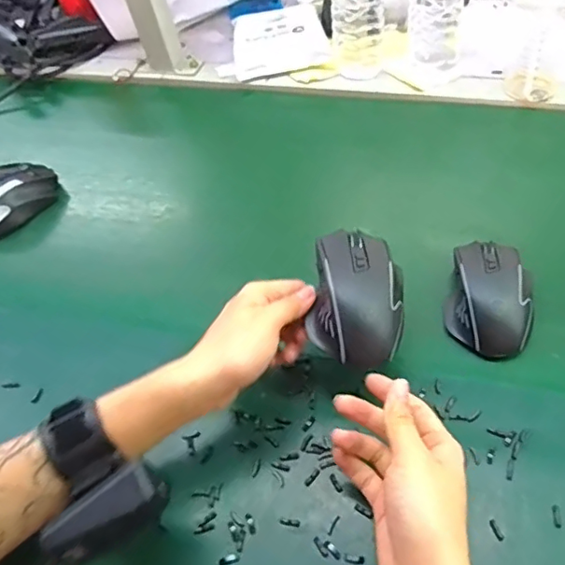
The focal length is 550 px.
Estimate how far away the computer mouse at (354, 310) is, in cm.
42.1
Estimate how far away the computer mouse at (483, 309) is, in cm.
47.9
